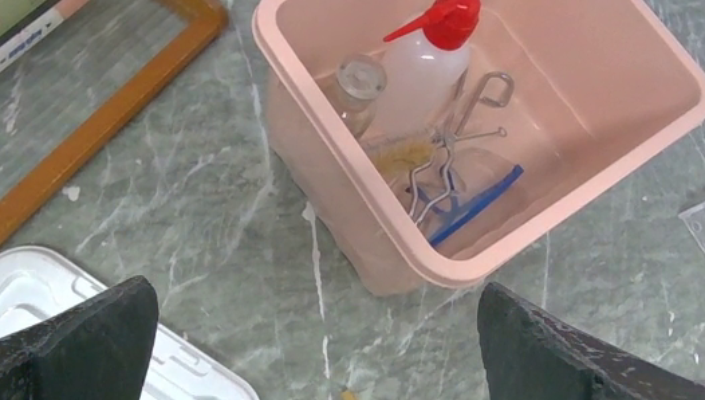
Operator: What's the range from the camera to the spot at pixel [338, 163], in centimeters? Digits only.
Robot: 34.6
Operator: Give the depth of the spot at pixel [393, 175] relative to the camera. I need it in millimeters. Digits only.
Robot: 466
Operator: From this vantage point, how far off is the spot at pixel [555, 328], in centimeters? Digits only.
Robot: 10.9
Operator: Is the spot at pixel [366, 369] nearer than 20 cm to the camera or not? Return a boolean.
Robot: false
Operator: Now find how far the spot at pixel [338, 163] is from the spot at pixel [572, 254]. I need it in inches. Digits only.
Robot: 10.9
